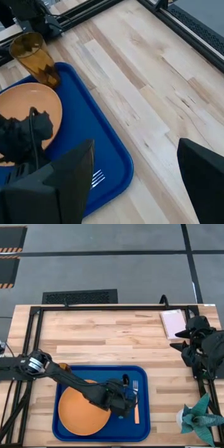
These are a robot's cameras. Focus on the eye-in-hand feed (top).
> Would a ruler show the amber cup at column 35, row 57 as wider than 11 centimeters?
no
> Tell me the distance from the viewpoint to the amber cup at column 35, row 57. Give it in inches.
I'd say 20.5 inches.
